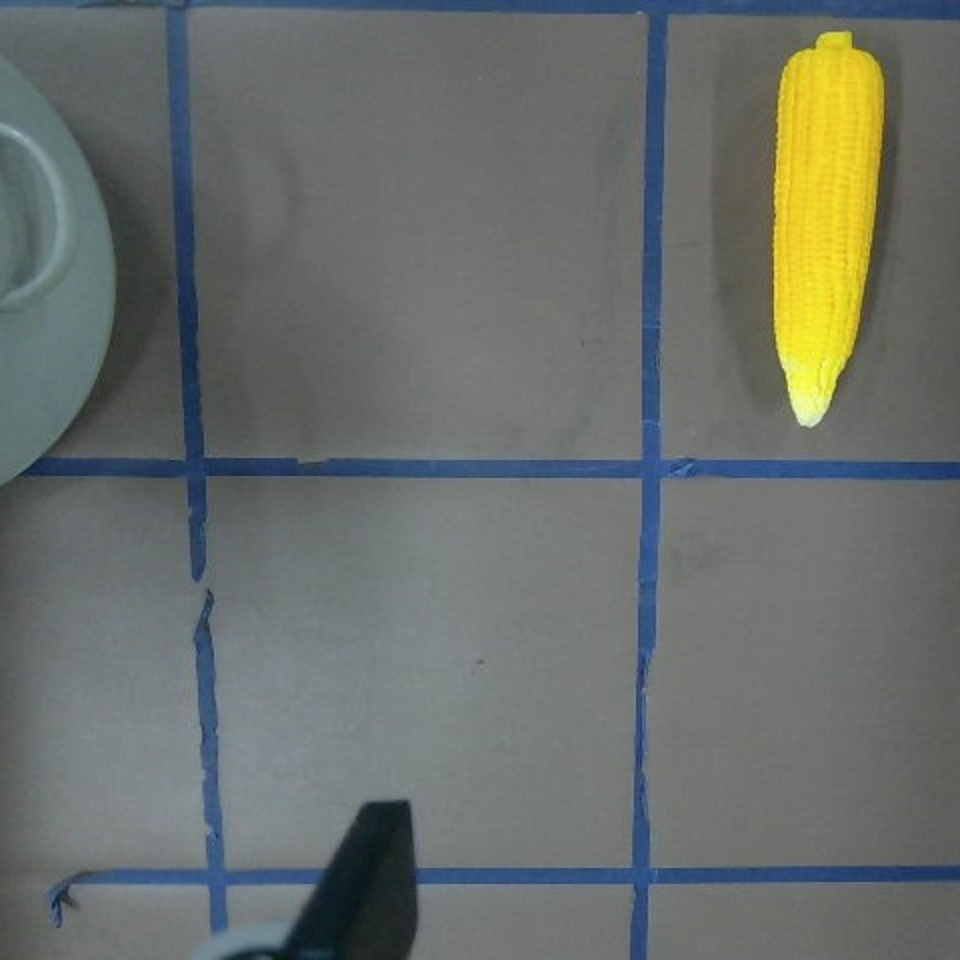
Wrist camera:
Distance from the claw tips to the corn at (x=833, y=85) is estimated at 38 cm.
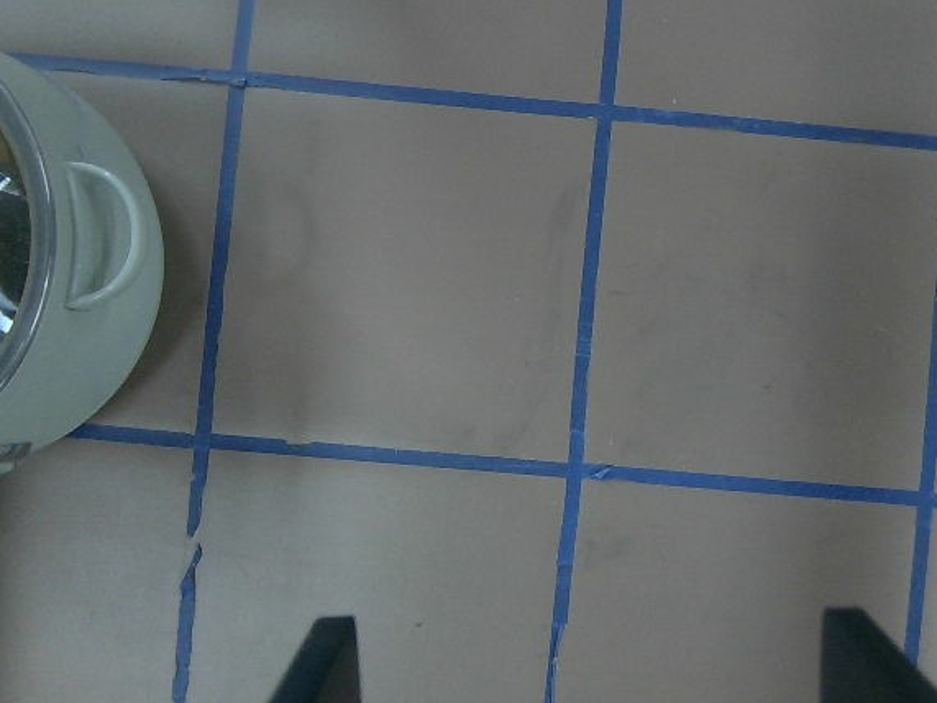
Distance from the claw tips to the lid at (x=30, y=181) is estimated at 36 cm.
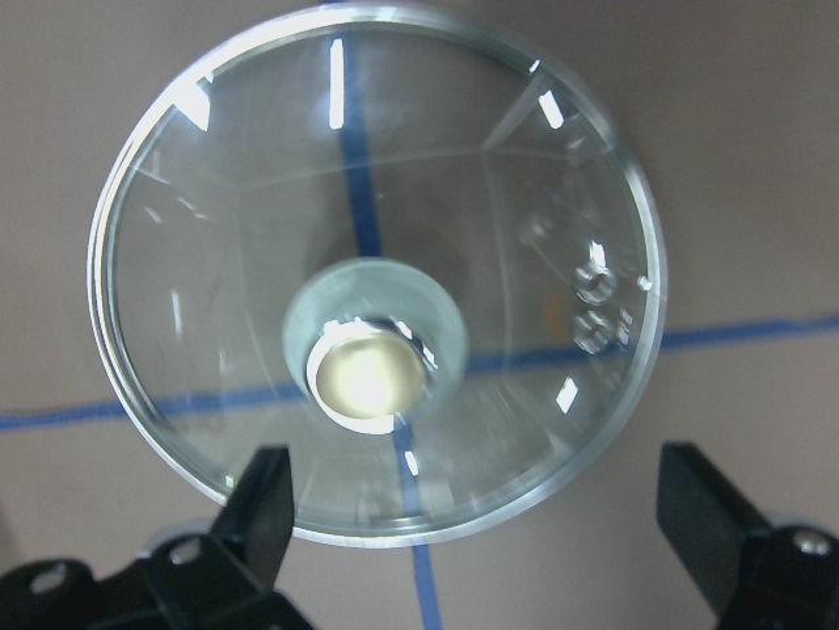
Distance from the claw tips to the lid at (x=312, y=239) is estimated at 12 cm.
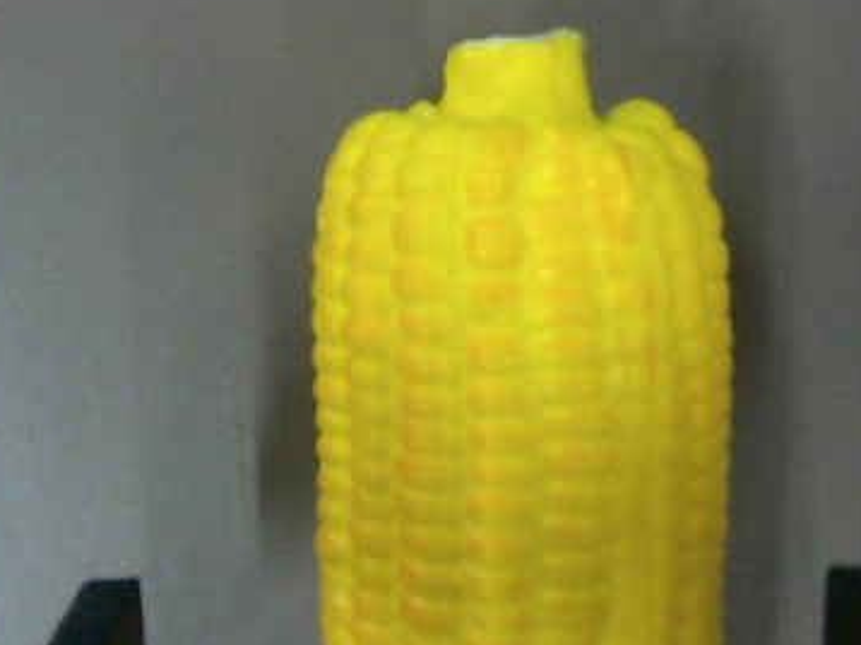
Distance from the claw tips to the corn is estimated at 6 cm.
